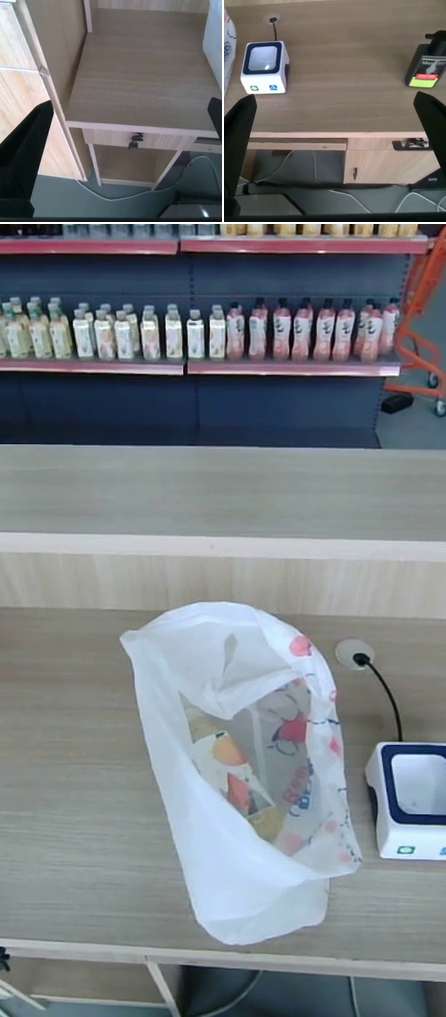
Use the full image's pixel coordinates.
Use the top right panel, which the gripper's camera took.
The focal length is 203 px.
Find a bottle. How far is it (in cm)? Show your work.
Position in the image: (429, 61)
Edges: (420, 87), (445, 30)
Apparent span = sqrt((445 - 420)**2 + (87 - 30)**2) = 62 px
True span ~ 12.9 cm
Depth = focal length * true span / apparent span = 203 * 12.9 / 62 = 42.2 cm
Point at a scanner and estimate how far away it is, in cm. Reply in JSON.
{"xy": [265, 66], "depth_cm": 45.3}
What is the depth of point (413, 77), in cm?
43.5
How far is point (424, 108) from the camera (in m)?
0.112
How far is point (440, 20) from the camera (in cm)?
58.4
